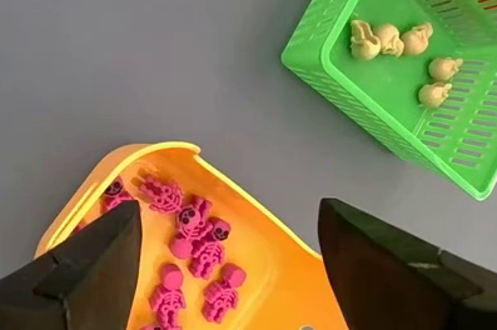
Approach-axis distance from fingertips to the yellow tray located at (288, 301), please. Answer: 9.5cm.
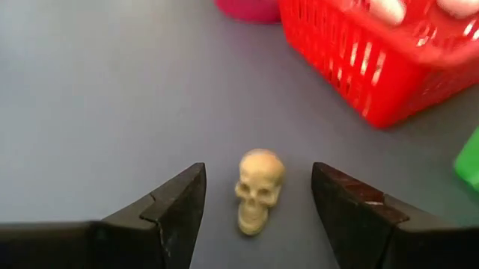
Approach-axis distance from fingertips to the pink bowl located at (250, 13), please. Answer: 10.3cm.
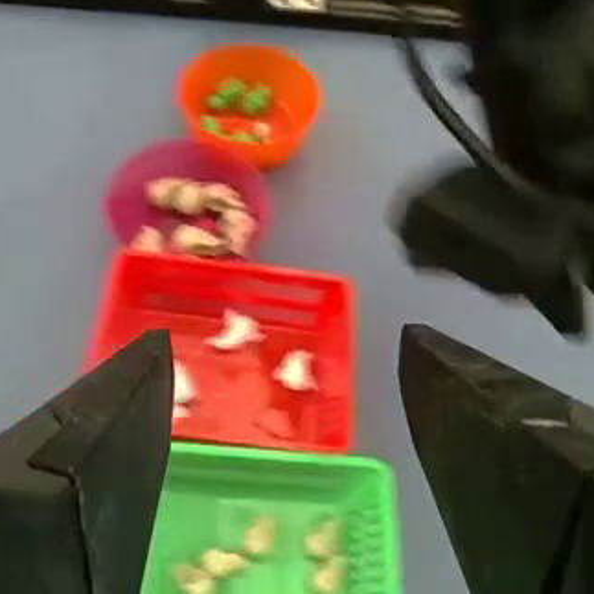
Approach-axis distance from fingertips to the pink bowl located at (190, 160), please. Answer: 36.1cm.
